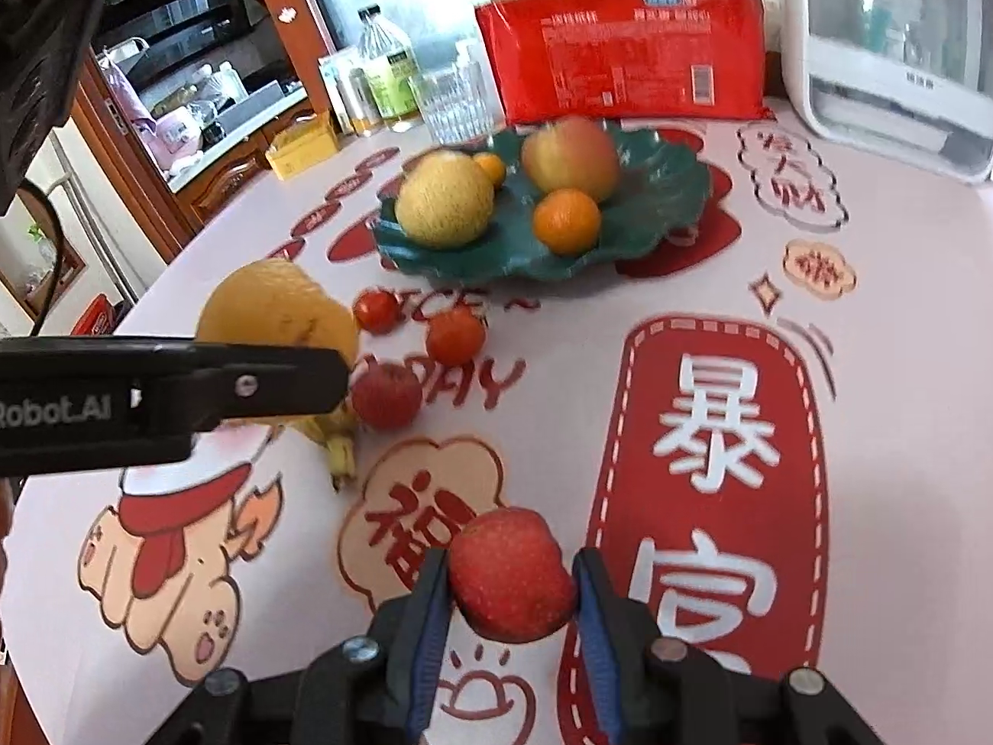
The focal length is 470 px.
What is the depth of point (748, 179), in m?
0.29
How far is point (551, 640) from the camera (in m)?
0.15
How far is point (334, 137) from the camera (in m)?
0.53
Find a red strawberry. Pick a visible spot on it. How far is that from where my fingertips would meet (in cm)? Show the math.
Where the fingertips would meet: pixel (516, 567), depth ~ 12.9 cm
Red strawberry: pixel (511, 574), depth ~ 10.3 cm
Forward = object depth - fingertip depth = 10.3 - 12.9 = -2.6 cm
Right of the fingertips ~ -0.1 cm
Down from the fingertips ~ -0.5 cm
Total distance = sqrt(forward**2 + right**2 + down**2) = sqrt((-2.6)**2 + (-0.1)**2 + (-0.5)**2) = 2.6 cm
